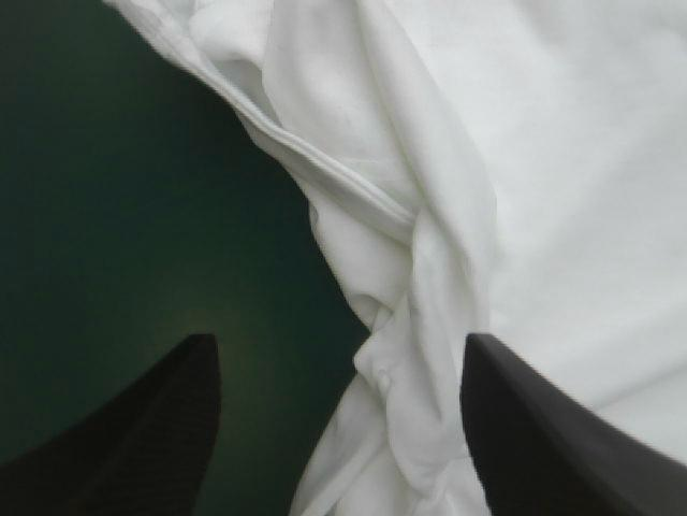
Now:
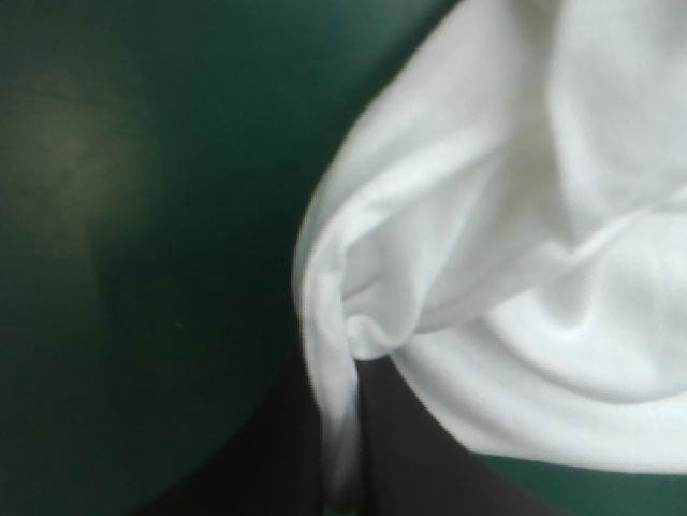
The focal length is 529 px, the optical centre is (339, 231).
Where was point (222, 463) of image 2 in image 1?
on the gripper
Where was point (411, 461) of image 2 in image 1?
on the gripper
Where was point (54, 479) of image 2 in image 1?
out of view
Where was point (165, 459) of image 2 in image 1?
out of view
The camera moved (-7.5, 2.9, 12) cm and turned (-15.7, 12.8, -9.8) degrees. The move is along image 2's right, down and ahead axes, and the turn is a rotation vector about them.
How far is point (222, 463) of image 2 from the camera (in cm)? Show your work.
Same point in image 1: it moves with the camera, so can't triangulate
Depth by eye ≈ 7.0 cm
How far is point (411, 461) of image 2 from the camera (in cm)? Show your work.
Same point in image 1: it moves with the camera, so can't triangulate
Depth by eye ≈ 7.0 cm
